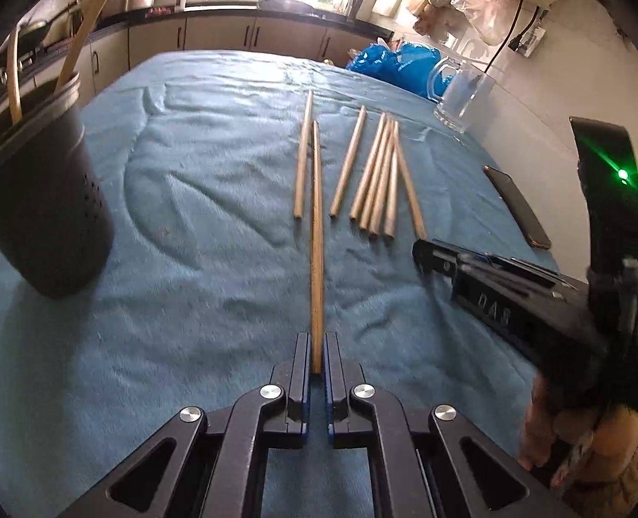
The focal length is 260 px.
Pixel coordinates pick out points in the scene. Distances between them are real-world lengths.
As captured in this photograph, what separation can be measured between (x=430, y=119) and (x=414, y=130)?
0.396 ft

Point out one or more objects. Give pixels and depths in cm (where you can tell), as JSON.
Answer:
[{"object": "phone", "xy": [517, 208], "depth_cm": 31.1}, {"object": "dark holder", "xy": [45, 214]}, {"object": "blue cloth", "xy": [184, 311], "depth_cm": 11.7}, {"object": "glass mug", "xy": [462, 98]}]

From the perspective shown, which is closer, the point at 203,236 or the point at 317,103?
the point at 203,236

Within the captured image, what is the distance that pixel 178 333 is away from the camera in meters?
0.11

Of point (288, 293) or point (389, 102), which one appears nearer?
point (288, 293)

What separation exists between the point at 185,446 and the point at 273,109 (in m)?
0.30

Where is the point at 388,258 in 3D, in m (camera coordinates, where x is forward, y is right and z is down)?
(0.177, 0.049, -0.001)

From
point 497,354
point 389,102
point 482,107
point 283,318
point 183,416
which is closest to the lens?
point 183,416

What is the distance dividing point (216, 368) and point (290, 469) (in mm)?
59

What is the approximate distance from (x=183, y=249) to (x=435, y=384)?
0.17 metres

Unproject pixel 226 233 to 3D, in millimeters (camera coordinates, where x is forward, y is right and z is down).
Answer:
(150, -56, -16)

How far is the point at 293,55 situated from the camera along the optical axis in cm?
107.3

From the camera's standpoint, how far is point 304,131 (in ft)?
0.79

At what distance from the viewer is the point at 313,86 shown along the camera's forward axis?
33.1cm

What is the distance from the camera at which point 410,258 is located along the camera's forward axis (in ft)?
0.60

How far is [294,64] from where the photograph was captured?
388mm

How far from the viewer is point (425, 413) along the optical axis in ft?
0.22

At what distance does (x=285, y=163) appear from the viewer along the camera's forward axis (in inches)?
8.02
